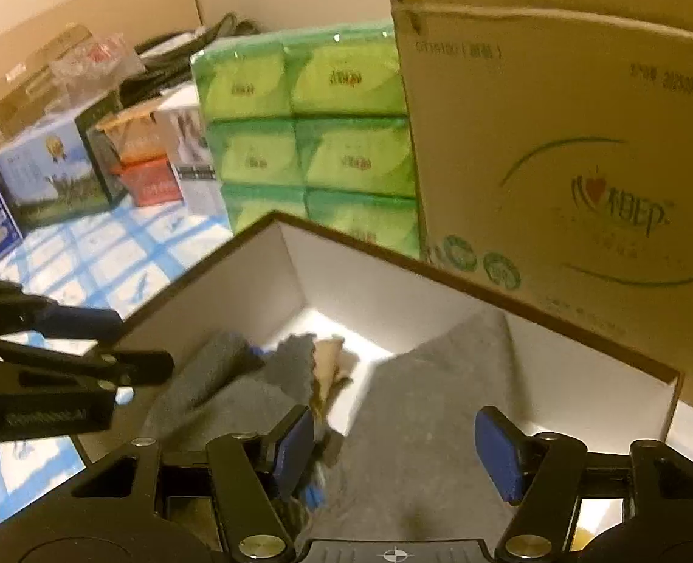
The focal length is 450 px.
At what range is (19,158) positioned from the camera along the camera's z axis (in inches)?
28.60

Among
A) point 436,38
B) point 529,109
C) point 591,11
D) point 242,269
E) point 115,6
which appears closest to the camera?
point 591,11

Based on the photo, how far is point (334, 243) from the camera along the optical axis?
361mm

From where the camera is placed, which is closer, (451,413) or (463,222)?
(451,413)

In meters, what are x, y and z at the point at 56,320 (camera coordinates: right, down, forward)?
(-0.159, 0.018, 0.211)

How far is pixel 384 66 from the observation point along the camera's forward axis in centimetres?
37.5

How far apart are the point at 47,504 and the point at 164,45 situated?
62.59 inches

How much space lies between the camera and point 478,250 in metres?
0.396

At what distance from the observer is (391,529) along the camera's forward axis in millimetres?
231

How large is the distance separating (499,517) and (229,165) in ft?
1.556

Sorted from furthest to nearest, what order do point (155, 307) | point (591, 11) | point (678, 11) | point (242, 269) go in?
point (242, 269) → point (155, 307) → point (591, 11) → point (678, 11)

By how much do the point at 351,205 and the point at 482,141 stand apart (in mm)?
186

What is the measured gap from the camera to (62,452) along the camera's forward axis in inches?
14.81

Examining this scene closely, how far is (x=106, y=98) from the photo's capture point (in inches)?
29.70

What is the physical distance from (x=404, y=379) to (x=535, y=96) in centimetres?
21.1

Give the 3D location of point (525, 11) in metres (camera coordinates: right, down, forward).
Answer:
(0.105, -0.169, 0.229)

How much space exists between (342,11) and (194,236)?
78.3 cm

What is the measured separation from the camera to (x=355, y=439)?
294 mm

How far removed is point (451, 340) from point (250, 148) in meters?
0.336

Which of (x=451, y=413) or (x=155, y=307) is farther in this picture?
(x=155, y=307)

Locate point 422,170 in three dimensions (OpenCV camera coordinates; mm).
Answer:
(67, -100, 399)

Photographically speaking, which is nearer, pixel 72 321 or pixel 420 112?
pixel 72 321

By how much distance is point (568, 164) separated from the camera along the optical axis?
271 mm
